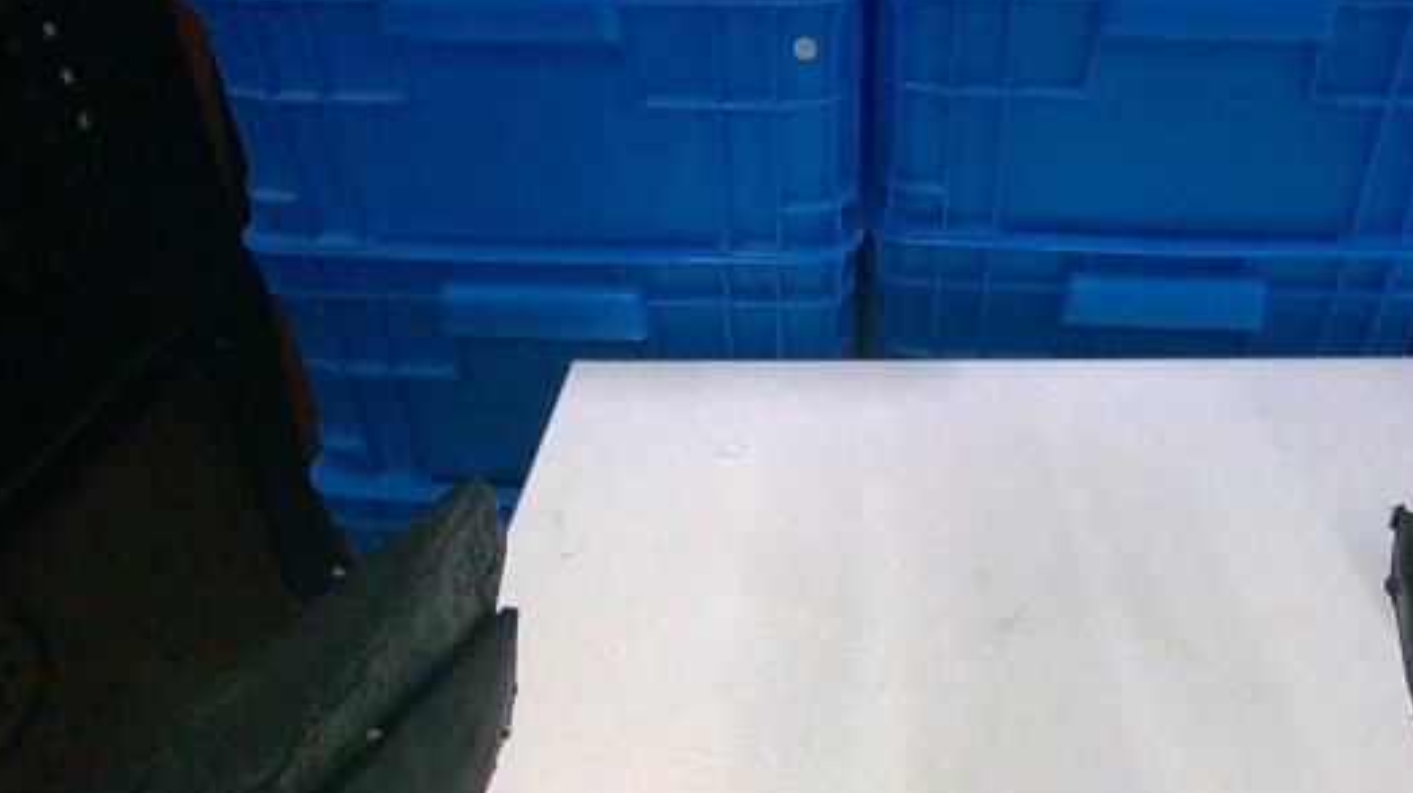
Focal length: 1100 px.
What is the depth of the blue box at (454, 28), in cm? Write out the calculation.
Physical span ≈ 29.0 cm
Endpoints: (205, 26), (857, 33)
Span in pixels = √((857 - 205)² + (33 - 26)²) = 652 px
Distance = focal length · physical span / span in pixels = 1100 · 29.0 / 652 = 48.9 cm
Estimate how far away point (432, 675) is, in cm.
8.4
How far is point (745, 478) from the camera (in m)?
0.475
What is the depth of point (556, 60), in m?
0.484
